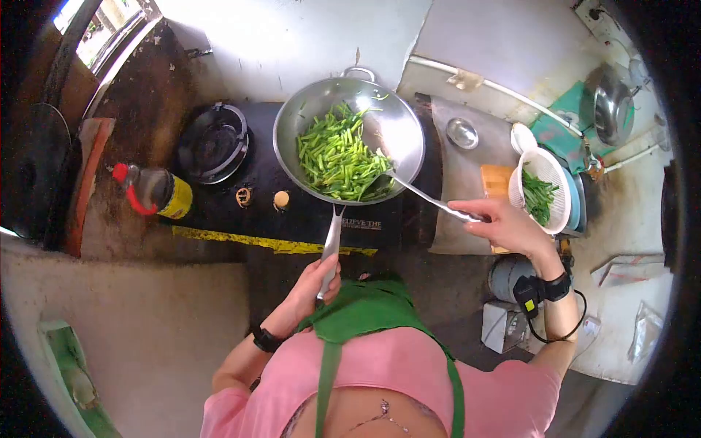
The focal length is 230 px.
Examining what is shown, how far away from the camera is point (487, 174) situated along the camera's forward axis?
1.838 ft

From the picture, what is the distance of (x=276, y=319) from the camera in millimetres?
342

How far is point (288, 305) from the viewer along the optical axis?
34.8 cm

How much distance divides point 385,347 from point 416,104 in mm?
698

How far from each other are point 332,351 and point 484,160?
65.6cm

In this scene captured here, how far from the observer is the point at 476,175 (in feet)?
1.837

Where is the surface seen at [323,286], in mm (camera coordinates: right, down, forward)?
(-23, 123, 390)

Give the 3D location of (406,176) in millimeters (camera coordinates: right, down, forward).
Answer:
(163, -95, 500)

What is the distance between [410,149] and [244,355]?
557mm

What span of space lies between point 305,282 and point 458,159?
532mm

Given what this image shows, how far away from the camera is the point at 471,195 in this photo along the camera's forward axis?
21.75 inches

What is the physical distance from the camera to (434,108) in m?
0.617

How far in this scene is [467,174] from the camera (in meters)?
0.558

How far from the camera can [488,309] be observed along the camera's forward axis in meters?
1.170

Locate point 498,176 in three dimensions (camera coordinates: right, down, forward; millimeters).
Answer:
(516, -130, 567)

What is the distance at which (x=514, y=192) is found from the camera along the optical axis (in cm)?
49.8
